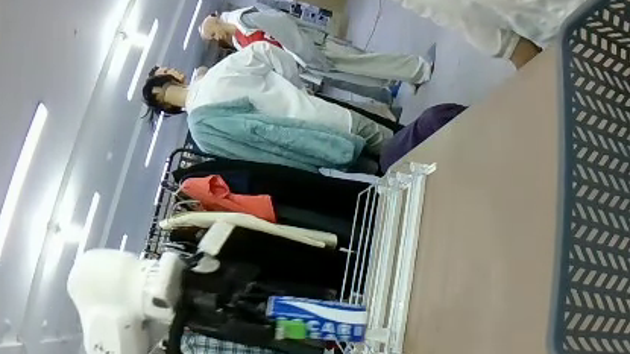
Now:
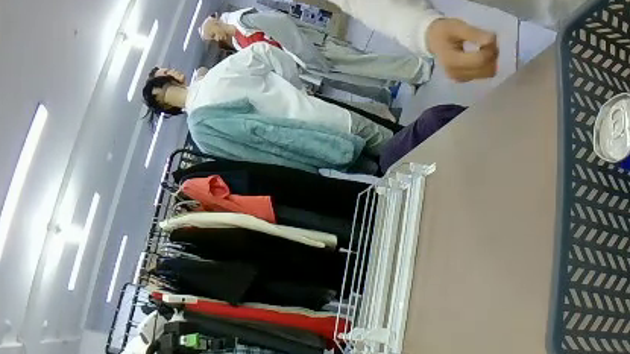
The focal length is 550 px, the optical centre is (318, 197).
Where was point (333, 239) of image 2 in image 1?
[333, 238]
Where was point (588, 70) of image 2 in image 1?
[589, 70]
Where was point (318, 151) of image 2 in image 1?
[318, 150]
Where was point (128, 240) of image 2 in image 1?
[128, 240]
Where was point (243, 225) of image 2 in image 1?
[243, 225]
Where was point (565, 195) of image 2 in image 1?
[566, 195]
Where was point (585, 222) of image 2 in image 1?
[586, 222]
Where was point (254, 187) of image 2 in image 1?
[254, 187]
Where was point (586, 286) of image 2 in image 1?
[587, 286]
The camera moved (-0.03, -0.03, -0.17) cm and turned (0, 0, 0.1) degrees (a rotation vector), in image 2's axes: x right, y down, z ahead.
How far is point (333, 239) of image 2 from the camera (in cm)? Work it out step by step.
In image 1: (333, 238)
Lens distortion: small
Without the rotation = (333, 238) rotated by (0, 0, -0.1) degrees = (333, 238)
Parallax in y = 238 - 239 = -1 px, too small to triangulate
Estimated depth: about 168.7 cm
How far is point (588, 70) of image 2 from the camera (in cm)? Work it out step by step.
In image 1: (589, 70)
Lens distortion: too large to triangulate
Estimated depth: about 45.6 cm
